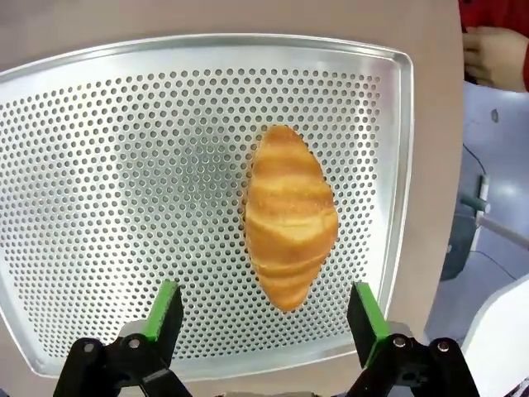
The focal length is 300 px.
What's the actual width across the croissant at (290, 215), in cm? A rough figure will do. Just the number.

7

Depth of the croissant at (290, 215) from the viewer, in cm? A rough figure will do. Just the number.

19

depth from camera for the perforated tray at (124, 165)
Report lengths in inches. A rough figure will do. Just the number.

8

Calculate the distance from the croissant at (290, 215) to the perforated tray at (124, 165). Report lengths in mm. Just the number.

126

